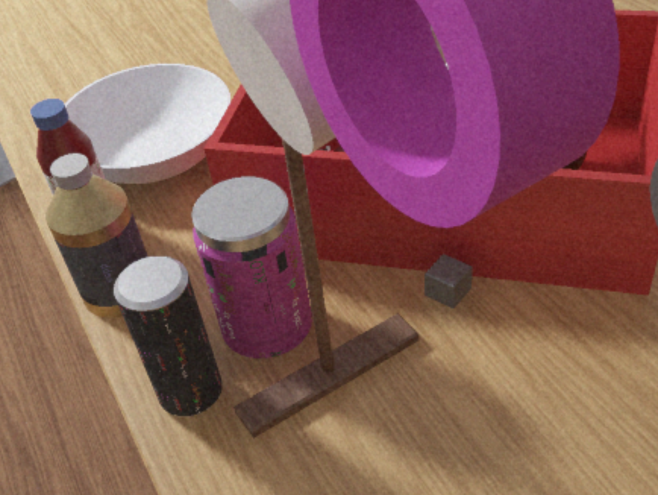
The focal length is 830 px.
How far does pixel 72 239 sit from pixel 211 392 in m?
0.17

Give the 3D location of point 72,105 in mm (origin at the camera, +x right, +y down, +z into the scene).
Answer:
(-280, -154, 916)

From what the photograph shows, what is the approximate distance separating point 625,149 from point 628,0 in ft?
1.02

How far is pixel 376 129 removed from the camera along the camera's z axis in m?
0.32

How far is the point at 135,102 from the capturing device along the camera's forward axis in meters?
0.96

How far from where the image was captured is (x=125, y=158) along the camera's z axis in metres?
0.92

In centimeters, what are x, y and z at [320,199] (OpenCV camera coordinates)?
(-0.7, -4.1, 72.3)

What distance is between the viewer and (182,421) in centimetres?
65.8

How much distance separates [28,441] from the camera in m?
1.43

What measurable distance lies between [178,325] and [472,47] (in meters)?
0.40

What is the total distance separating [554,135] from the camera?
255mm

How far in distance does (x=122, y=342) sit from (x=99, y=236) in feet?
0.33

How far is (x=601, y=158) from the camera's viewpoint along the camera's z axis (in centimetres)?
83.6

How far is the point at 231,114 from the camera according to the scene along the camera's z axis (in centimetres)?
74.9

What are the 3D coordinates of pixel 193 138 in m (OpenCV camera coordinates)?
(-0.150, -0.119, 0.928)

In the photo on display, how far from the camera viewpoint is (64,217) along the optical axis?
67.9cm
